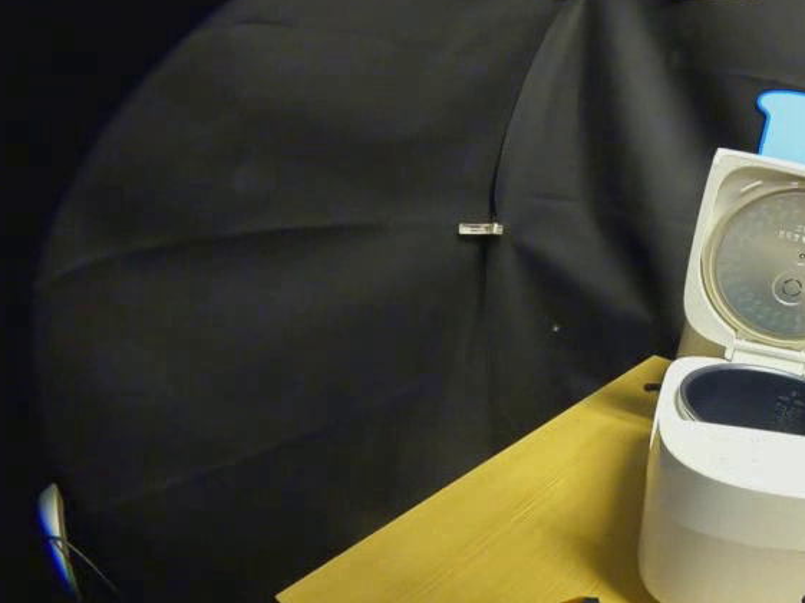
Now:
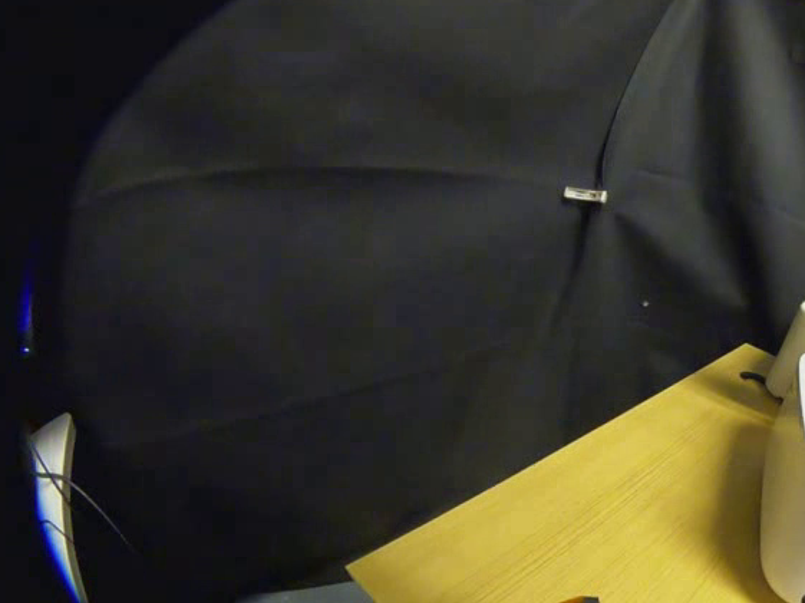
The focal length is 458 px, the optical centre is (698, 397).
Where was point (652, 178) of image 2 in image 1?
[545, 204]
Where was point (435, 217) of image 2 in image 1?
[339, 269]
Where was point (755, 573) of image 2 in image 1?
[636, 583]
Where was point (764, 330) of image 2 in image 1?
[668, 340]
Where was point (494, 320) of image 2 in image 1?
[410, 360]
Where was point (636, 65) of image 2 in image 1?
[518, 94]
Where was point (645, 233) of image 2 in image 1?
[545, 259]
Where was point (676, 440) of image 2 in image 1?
[570, 459]
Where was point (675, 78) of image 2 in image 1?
[557, 101]
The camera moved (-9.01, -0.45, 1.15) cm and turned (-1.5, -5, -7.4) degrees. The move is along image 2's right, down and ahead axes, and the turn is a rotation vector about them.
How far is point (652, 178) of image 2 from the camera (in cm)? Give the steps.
Match in image 1: (545, 204)
Lens distortion: too large to triangulate
Depth ≈ 84.4 cm
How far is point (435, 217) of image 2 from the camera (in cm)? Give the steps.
Match in image 1: (339, 269)
Lens distortion: too large to triangulate
Depth ≈ 58.1 cm
